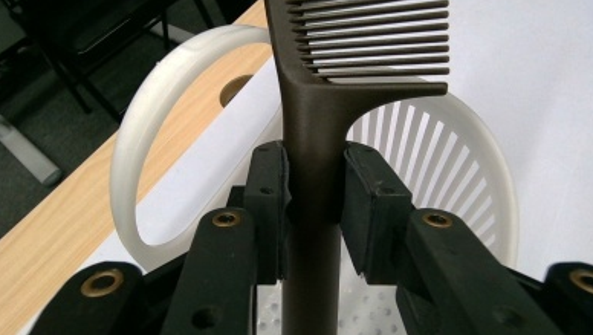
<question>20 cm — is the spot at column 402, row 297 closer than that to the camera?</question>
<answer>Yes</answer>
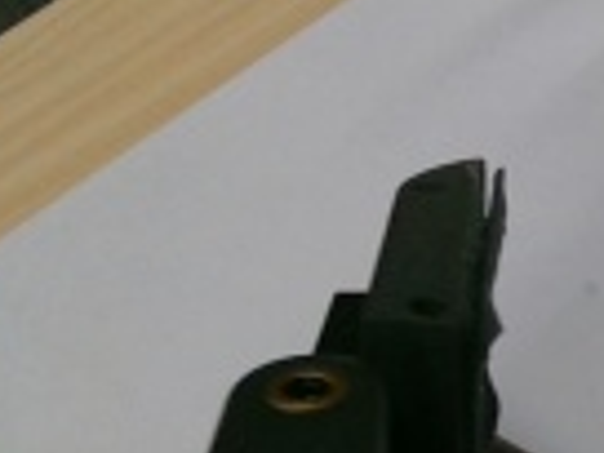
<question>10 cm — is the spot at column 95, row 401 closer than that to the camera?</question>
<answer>No</answer>
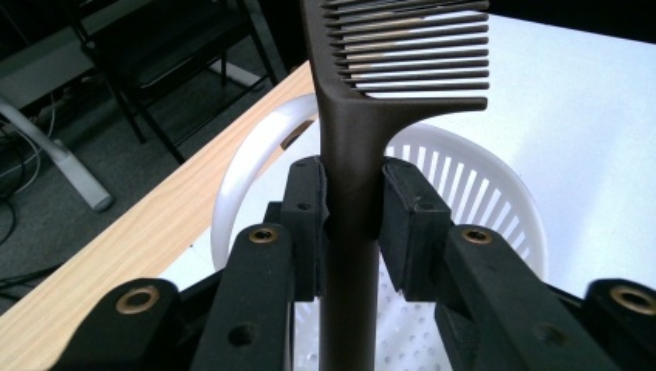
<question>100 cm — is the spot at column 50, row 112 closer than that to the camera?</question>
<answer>No</answer>
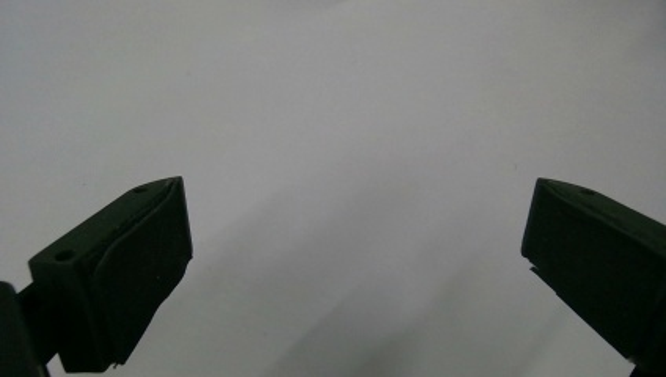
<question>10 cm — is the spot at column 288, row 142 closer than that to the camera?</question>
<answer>No</answer>
